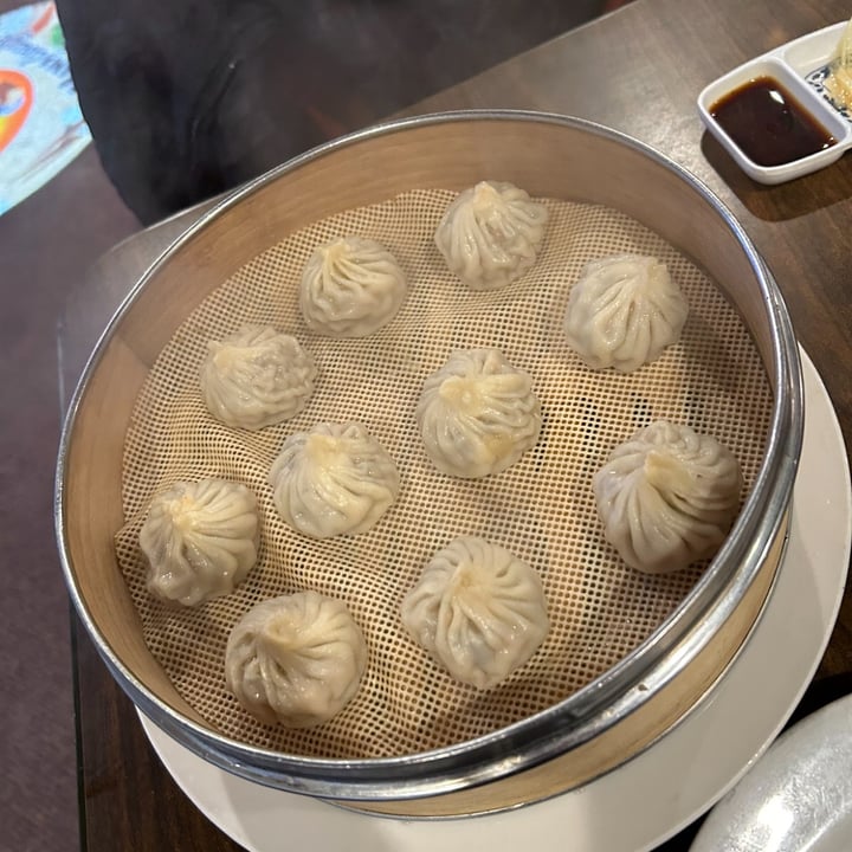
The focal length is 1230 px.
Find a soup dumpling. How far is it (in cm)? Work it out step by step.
Position in the image: (667, 497)
Edge pixels: (623, 559), (711, 437)
Apparent size = sqrt((711 - 623)^2 + (559 - 437)^2) = 150 px
Actual size ≈ 5.1 cm
Depth = focal length * actual size / apparent size = 1230 * 5.1 / 150 = 41.8 cm
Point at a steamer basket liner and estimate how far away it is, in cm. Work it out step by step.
Position in the image: (433, 497)
Edge pixels: (144, 620), (741, 322)
Apparent size = sqrt((741 - 144)^2 + (620 - 322)^2) = 667 px
Actual size ≈ 24.6 cm
Depth = focal length * actual size / apparent size = 1230 * 24.6 / 667 = 45.4 cm
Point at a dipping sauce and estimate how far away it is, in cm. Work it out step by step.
Position in the image: (769, 123)
Edge pixels: (718, 99), (830, 147)
Apparent size = sqrt((830 - 718)^2 + (147 - 99)^2) = 122 px
Actual size ≈ 5.5 cm
Depth = focal length * actual size / apparent size = 1230 * 5.5 / 122 = 55.5 cm
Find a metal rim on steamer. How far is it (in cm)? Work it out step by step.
Position in the image: (593, 696)
Edge pixels: (214, 761), (794, 359)
Apparent size = sqrt((794 - 214)^2 + (761 - 359)^2) = 706 px
Actual size ≈ 21.7 cm
Depth = focal length * actual size / apparent size = 1230 * 21.7 / 706 = 37.8 cm
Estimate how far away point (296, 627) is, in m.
0.422
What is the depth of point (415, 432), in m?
0.471
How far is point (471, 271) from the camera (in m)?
0.488
